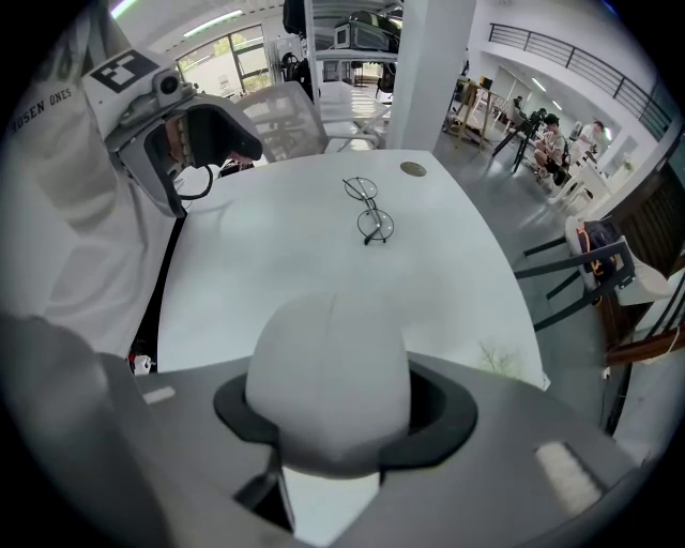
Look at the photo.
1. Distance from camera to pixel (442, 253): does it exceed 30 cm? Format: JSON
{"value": false}
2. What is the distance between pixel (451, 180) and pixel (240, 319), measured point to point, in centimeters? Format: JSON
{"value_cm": 46.3}
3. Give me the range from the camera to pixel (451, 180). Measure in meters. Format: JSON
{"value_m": 0.293}
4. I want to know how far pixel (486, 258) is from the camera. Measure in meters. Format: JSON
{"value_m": 0.214}
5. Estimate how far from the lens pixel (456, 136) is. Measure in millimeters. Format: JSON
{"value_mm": 1501}
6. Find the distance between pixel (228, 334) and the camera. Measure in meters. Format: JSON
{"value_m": 0.171}
